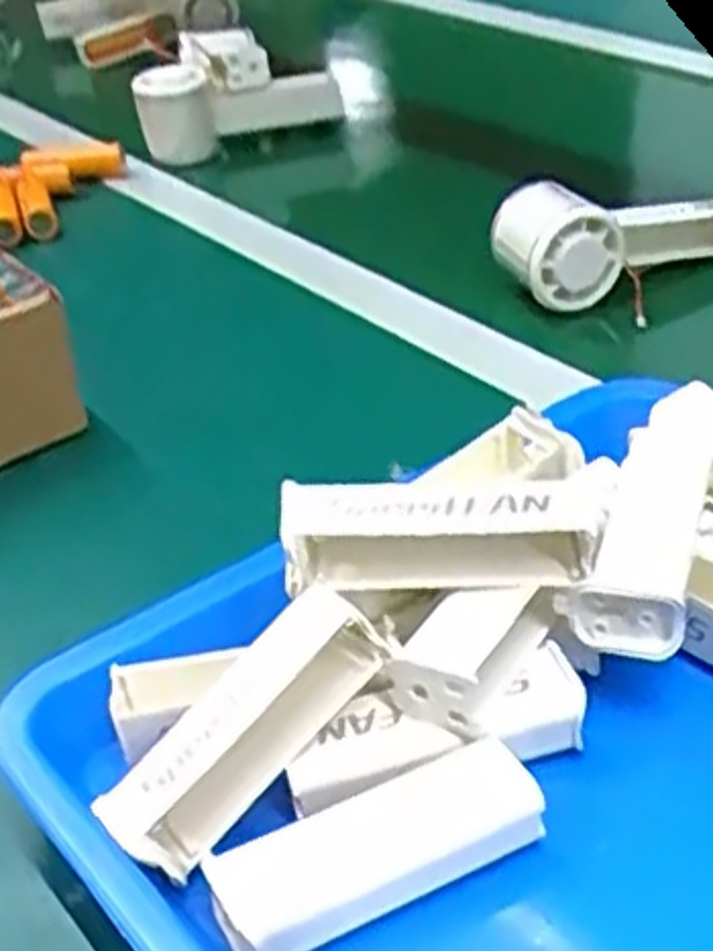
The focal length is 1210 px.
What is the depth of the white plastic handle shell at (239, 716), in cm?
38.2
